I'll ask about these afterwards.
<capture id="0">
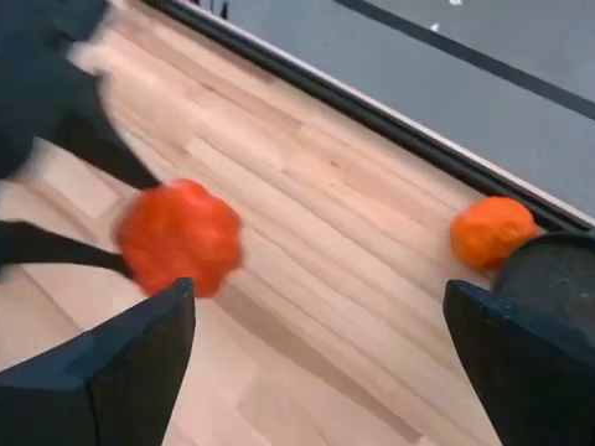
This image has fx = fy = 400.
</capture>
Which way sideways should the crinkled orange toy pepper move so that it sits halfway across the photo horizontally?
right
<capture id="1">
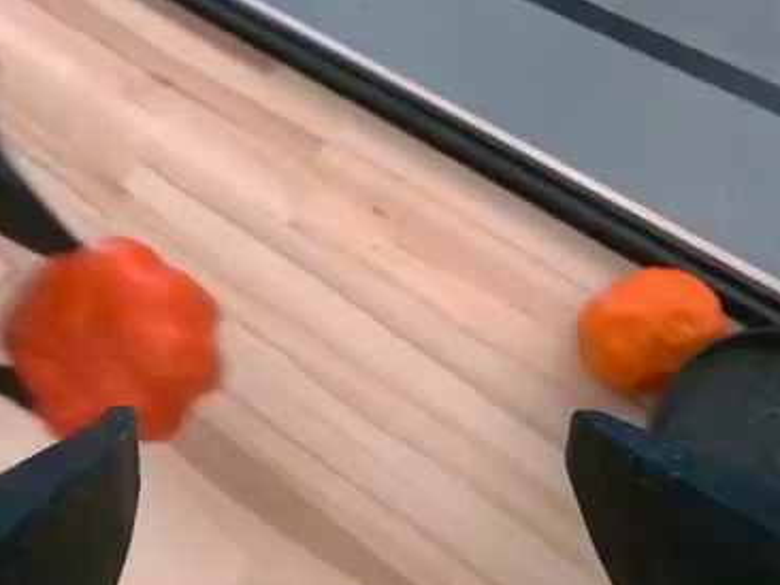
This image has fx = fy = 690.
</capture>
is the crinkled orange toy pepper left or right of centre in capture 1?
left
